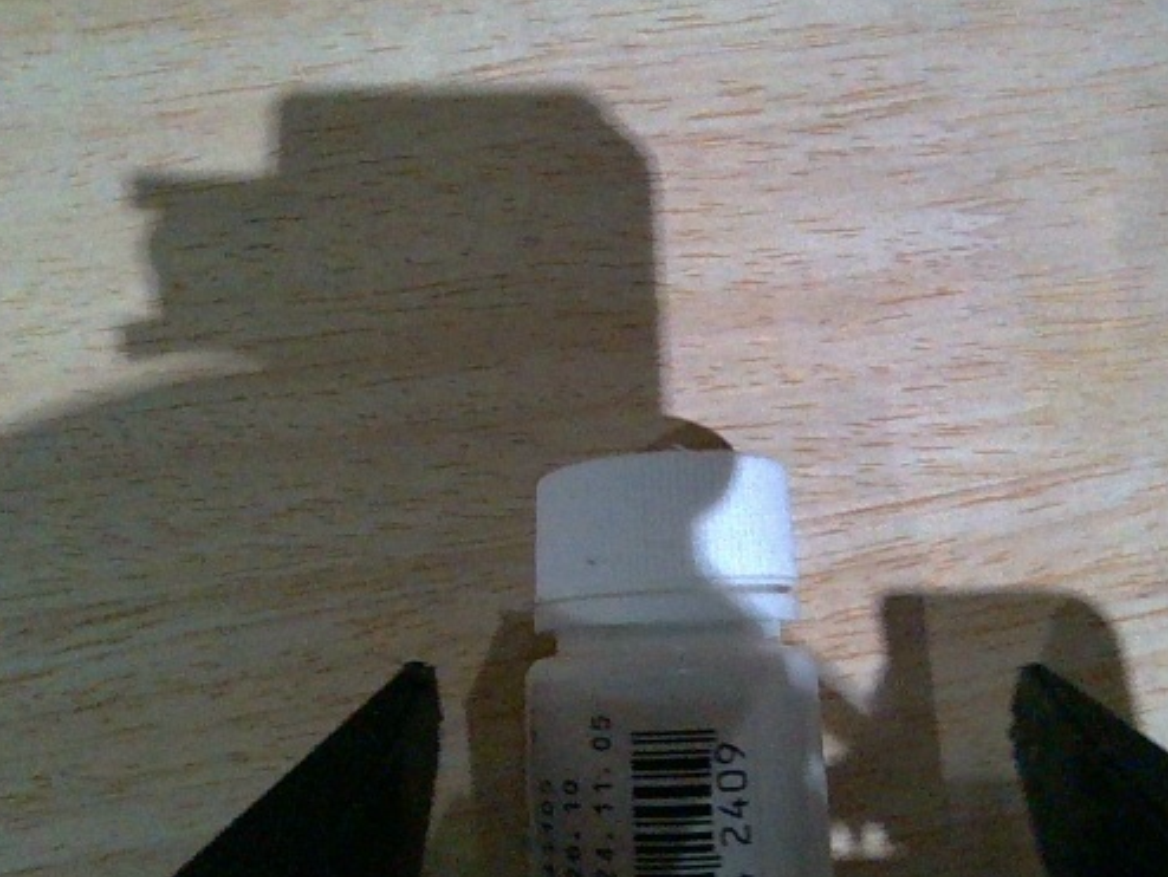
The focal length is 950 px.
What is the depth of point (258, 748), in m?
0.109
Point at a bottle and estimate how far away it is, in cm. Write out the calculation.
Location: (672, 835)
Endpoints: (528, 751), (821, 746)
Apparent size = √((821 − 528)² + (751 − 746)²) = 293 px
Real size ≈ 2.7 cm
Depth = focal length × real size ÷ apparent size = 950 × 2.7 ÷ 293 = 8.8 cm
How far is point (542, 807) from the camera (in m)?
0.087
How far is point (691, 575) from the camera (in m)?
0.086
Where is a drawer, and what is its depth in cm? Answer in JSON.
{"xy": [956, 221], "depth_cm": 12.5}
